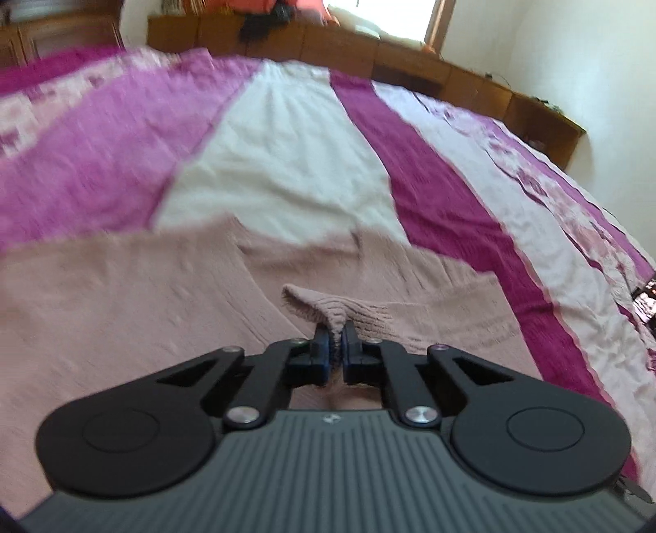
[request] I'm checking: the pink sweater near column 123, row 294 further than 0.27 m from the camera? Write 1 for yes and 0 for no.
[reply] 0
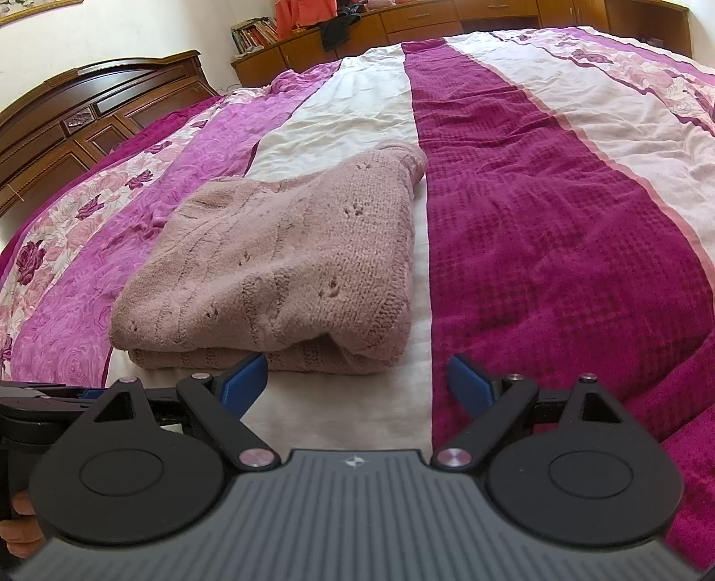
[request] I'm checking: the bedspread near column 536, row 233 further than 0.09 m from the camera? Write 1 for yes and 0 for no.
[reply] 1
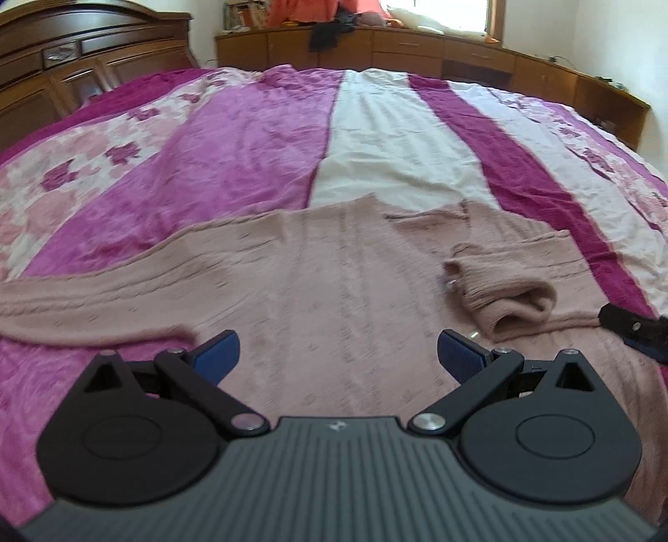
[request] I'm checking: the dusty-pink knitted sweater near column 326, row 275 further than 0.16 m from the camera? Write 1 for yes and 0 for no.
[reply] 1
